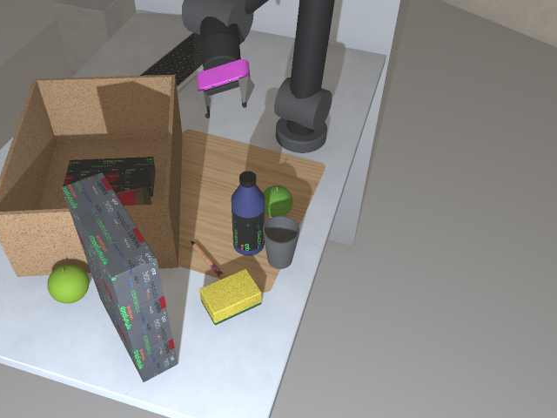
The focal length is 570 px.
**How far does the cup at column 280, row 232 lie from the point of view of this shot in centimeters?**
roughly 110 centimetres

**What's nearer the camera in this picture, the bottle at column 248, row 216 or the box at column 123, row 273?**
the box

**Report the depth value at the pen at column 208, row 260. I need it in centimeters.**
roughly 110 centimetres

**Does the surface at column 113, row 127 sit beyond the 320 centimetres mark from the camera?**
no

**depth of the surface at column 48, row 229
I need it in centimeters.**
roughly 99 centimetres

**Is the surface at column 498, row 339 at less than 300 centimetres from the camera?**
yes

